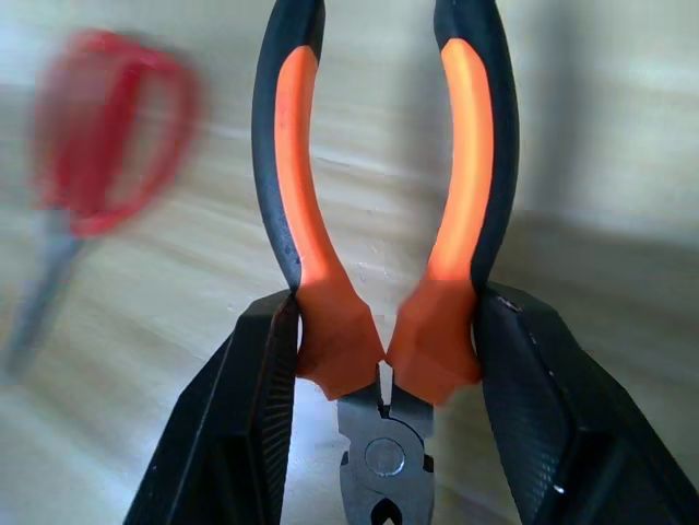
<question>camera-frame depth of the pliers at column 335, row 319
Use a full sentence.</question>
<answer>From where the picture was taken, the pliers at column 335, row 319 are about 0.088 m away.</answer>
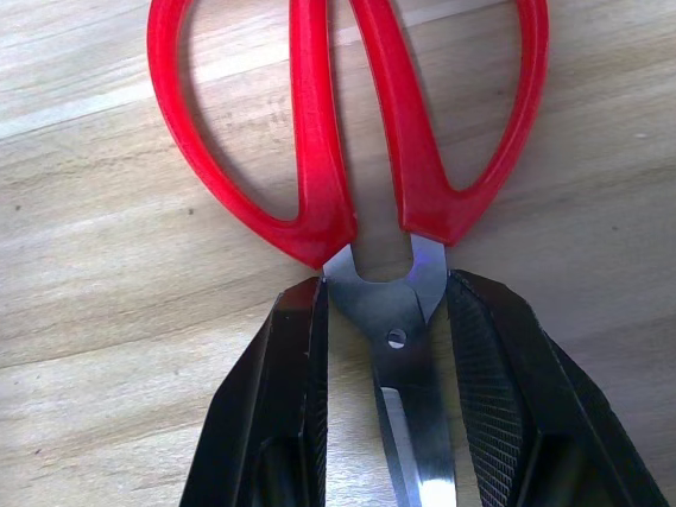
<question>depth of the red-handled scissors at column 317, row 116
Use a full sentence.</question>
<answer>From where the picture was taken, the red-handled scissors at column 317, row 116 are about 0.107 m away.</answer>
